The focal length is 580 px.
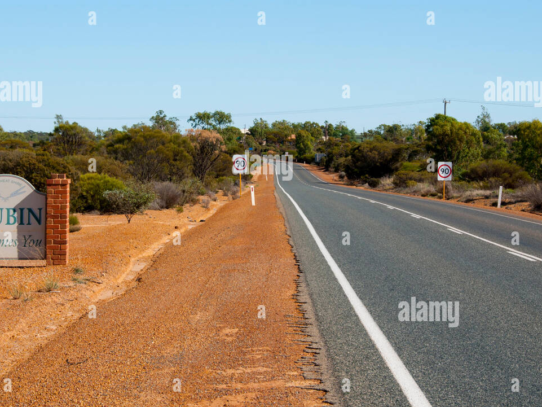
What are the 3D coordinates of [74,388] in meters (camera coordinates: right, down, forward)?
(-1.79, 1.68, 5.28)

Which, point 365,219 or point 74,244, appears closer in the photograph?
point 74,244

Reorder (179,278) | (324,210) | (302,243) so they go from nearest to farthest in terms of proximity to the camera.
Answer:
(179,278)
(302,243)
(324,210)

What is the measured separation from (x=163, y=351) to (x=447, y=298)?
432cm

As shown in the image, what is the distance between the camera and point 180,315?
25.6 ft

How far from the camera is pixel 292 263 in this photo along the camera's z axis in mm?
11635

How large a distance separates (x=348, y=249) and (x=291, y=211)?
1089cm

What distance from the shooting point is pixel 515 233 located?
17006mm

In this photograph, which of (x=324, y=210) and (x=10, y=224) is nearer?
(x=10, y=224)

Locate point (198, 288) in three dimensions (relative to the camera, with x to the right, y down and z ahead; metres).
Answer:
(-1.19, 1.41, 9.54)

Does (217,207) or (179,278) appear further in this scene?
(217,207)

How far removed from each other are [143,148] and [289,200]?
13676 millimetres

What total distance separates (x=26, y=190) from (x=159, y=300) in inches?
179

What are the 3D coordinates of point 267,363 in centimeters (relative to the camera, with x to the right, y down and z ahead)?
(-3, 158, 572)

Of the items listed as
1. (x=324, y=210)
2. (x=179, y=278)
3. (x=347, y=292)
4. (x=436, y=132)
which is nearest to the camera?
(x=347, y=292)

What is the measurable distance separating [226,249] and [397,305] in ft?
20.8

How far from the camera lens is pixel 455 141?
52127 mm

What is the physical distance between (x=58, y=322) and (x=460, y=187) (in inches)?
1466

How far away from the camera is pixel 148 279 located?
11160 mm

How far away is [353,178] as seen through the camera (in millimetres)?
73493

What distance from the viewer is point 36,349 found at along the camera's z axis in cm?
697

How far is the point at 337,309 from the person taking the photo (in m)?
7.85

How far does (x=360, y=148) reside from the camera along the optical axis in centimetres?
7306
